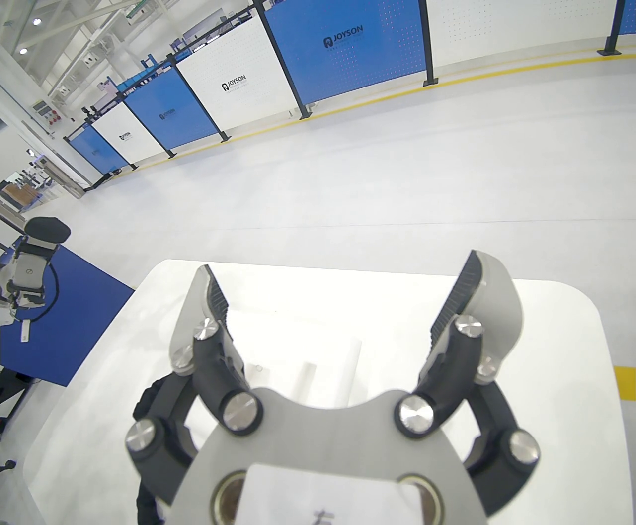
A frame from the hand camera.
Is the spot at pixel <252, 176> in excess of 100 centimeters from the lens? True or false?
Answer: true
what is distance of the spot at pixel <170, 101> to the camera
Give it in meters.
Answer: I'd say 3.198 meters.
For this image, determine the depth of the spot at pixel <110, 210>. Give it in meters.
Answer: Approximately 3.355 meters.
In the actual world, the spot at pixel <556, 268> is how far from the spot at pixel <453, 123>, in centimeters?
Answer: Just about 127.6 centimeters.
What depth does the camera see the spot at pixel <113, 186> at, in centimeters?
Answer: 415.3 centimeters or so.
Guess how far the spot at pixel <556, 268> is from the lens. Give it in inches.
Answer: 35.3 inches.
